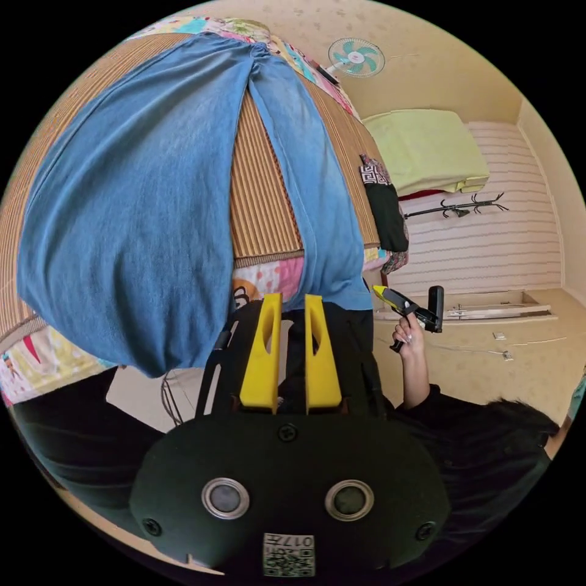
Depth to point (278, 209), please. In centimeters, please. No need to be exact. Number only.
25
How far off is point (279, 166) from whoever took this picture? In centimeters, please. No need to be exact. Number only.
26
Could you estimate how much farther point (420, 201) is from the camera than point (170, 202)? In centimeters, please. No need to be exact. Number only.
138
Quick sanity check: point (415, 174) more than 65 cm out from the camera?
yep
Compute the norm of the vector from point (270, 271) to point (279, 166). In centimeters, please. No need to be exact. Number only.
20
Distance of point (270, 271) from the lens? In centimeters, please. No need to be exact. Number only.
24
